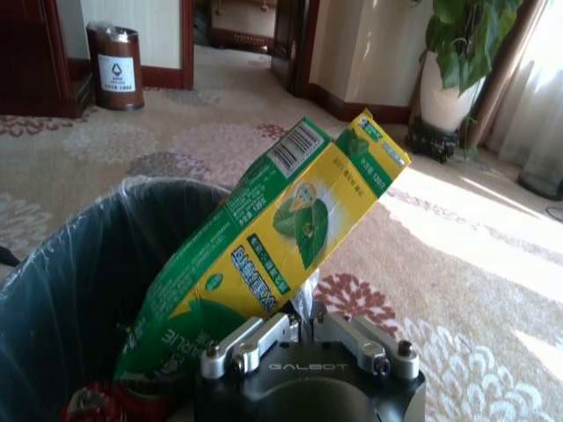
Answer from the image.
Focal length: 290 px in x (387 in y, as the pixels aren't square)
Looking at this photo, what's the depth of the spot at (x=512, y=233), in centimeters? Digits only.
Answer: 113.8
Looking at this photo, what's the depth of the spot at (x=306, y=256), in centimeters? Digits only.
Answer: 16.6
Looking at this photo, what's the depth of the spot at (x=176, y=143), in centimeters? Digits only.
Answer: 123.1
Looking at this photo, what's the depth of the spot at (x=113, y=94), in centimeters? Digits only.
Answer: 134.9
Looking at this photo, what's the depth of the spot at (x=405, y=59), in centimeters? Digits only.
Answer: 195.2
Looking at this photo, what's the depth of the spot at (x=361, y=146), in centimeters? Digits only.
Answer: 16.3
